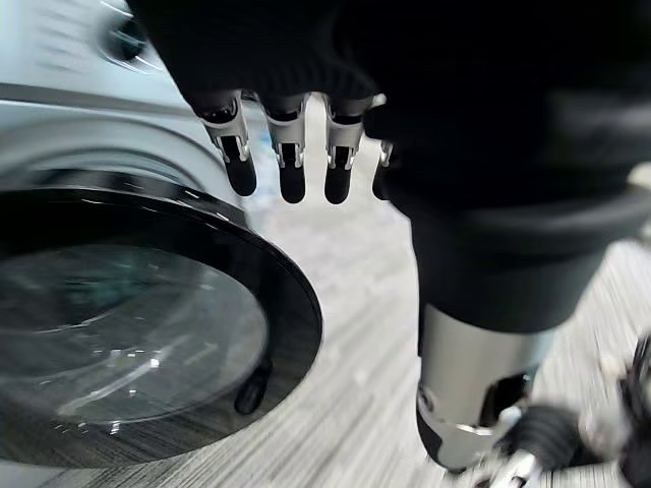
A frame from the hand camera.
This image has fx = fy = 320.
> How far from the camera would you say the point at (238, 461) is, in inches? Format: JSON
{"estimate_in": 24}
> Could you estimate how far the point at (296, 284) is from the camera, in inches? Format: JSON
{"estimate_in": 13}
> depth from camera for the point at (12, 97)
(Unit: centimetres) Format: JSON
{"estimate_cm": 26}
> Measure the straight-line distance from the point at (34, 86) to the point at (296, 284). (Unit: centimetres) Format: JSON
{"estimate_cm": 28}
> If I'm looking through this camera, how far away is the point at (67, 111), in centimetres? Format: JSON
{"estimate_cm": 29}
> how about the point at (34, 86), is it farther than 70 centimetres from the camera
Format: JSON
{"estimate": false}
